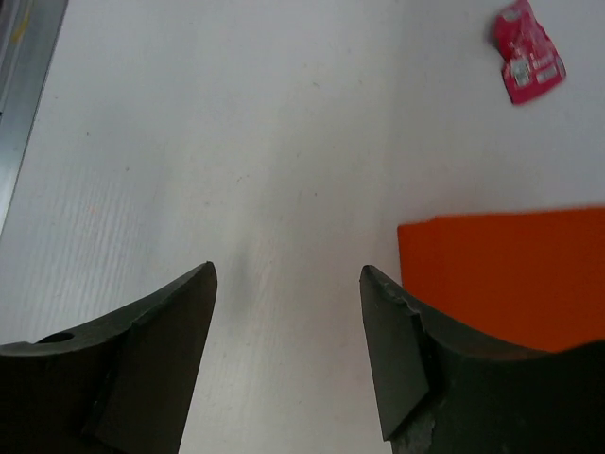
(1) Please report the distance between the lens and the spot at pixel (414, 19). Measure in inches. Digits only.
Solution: 14.3
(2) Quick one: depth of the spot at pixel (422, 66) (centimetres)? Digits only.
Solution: 36.4
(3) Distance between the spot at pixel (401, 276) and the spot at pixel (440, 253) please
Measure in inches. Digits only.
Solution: 2.4
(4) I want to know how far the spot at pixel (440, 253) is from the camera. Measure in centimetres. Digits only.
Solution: 29.8
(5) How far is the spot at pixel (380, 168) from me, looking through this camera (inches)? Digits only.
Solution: 13.7
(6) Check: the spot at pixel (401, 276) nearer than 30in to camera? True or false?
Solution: True
